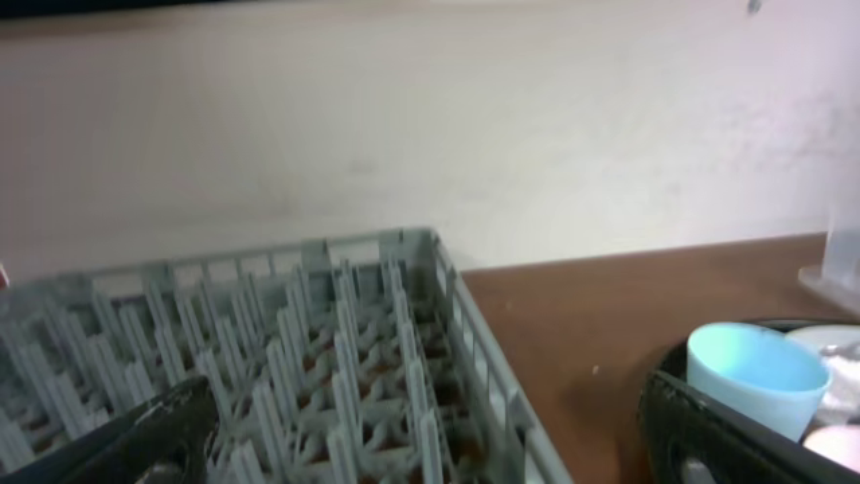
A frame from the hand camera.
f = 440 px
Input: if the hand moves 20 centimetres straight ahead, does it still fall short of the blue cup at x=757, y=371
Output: nope
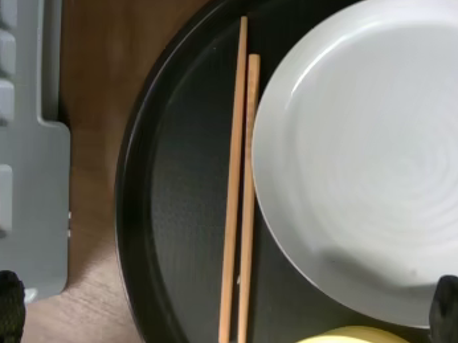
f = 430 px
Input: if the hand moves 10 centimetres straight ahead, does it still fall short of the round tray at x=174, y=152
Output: yep
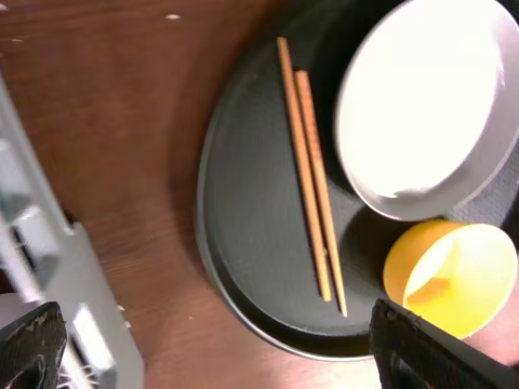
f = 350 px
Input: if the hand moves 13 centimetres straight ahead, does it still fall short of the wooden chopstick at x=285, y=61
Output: yep
